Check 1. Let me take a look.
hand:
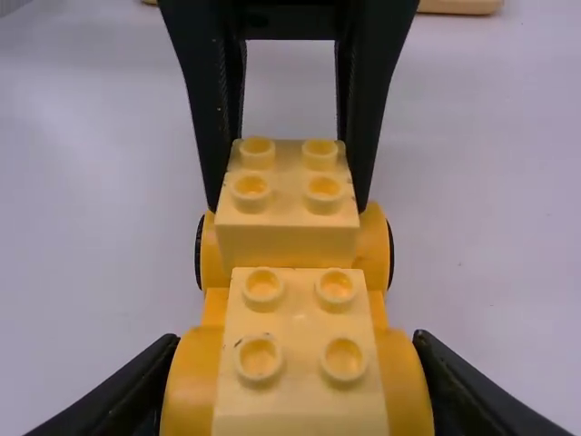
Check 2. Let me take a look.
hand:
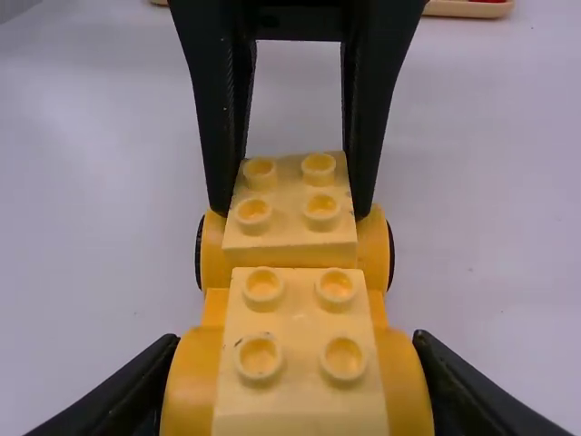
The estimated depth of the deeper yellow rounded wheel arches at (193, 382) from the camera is 7.1 centimetres.
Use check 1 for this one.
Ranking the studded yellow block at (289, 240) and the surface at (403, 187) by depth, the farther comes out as the surface at (403, 187).
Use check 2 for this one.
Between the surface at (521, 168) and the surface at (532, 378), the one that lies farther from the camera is the surface at (521, 168).
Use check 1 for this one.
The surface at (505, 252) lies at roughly 14.2 centimetres from the camera.
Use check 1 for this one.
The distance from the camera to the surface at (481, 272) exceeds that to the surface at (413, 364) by 6.1 centimetres.
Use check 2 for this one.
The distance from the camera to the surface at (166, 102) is 22.0 centimetres.
